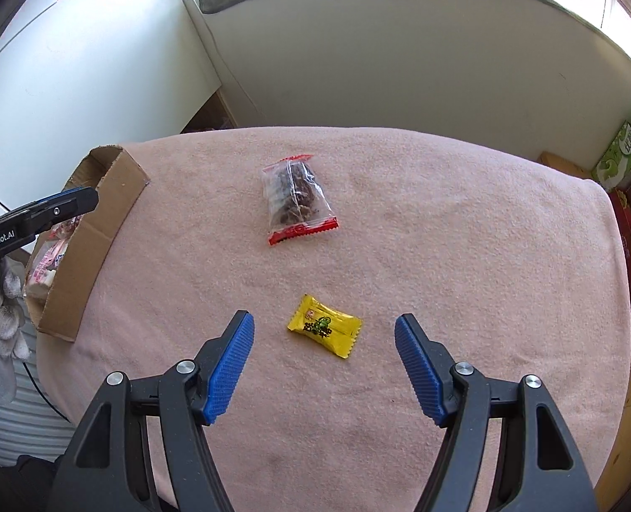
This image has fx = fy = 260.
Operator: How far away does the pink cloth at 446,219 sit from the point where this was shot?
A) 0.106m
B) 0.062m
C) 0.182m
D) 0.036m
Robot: C)
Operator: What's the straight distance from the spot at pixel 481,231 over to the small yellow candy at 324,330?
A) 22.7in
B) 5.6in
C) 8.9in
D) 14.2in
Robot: B)
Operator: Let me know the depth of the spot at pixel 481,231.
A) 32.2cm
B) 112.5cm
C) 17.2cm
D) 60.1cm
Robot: C)
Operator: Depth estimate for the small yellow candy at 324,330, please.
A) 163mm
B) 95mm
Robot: A)
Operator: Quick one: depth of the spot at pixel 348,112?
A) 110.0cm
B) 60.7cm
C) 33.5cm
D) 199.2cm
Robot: B)
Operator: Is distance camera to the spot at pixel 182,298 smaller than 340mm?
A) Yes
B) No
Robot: A)
